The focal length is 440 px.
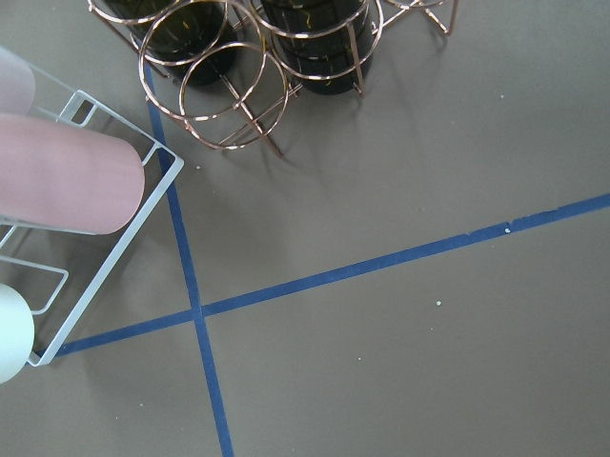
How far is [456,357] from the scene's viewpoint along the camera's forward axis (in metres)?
0.338

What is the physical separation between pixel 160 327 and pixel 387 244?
0.208 m

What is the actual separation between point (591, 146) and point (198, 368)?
36.1cm

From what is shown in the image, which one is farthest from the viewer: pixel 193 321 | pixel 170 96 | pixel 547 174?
pixel 170 96

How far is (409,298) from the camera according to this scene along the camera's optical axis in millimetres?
350

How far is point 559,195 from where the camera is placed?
0.339 meters

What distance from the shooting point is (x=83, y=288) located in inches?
15.91

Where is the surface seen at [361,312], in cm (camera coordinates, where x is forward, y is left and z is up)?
(35.5, -4.5, -6.5)

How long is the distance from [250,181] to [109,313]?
0.174 metres

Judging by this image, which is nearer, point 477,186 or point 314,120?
point 477,186

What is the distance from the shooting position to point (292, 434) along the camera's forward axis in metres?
0.353

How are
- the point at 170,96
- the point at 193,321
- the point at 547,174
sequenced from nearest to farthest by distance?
1. the point at 547,174
2. the point at 193,321
3. the point at 170,96

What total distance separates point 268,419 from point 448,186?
0.237m

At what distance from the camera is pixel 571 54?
0.350m

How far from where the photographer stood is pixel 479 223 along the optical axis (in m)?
0.347

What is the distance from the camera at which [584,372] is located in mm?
320

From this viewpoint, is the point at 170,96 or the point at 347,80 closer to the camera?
the point at 347,80

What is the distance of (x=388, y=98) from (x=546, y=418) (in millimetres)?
275

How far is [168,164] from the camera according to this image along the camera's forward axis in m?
0.403

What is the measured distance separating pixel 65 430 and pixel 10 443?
0.189 ft

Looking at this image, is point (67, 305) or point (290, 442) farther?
point (67, 305)

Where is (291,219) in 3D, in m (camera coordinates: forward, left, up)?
(0.376, 0.012, 0.010)

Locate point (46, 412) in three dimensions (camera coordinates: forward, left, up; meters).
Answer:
(0.396, 0.232, -0.163)
